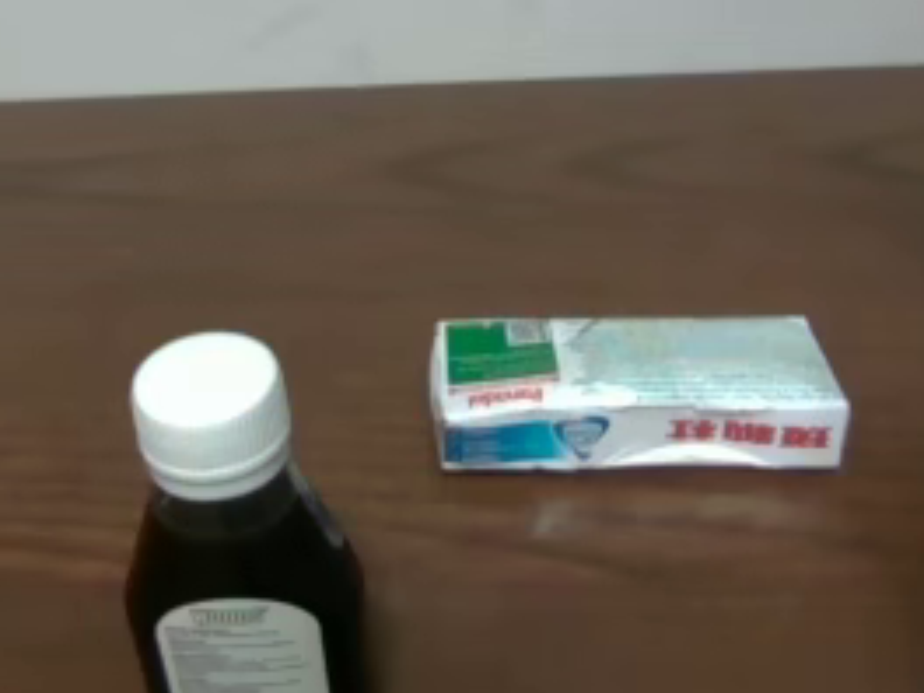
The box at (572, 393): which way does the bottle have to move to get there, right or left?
right

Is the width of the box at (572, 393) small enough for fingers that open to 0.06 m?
yes

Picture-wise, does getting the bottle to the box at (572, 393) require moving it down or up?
up

